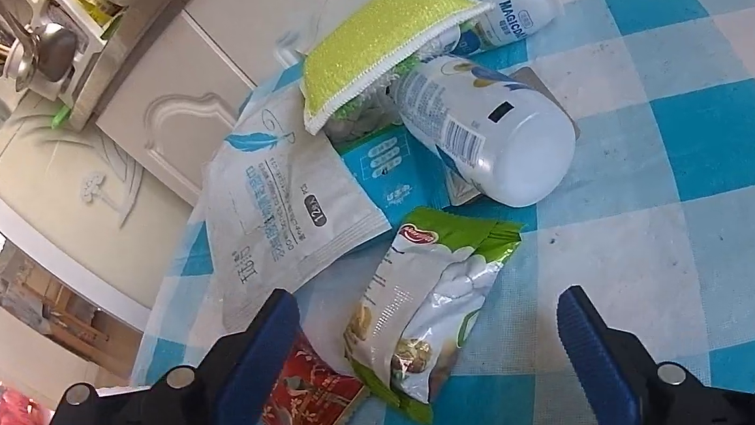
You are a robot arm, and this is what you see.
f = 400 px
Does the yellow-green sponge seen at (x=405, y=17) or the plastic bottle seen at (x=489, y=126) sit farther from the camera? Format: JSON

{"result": "yellow-green sponge"}

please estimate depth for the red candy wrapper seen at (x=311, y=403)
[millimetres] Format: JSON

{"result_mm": 133}

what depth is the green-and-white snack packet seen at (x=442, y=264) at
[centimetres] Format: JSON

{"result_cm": 13.0}

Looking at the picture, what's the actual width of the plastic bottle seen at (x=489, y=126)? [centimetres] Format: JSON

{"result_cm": 3.7}

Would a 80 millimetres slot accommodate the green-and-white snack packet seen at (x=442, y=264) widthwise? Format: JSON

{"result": true}

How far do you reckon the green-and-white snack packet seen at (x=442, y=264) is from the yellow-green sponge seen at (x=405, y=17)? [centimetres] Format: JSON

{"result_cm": 10.6}

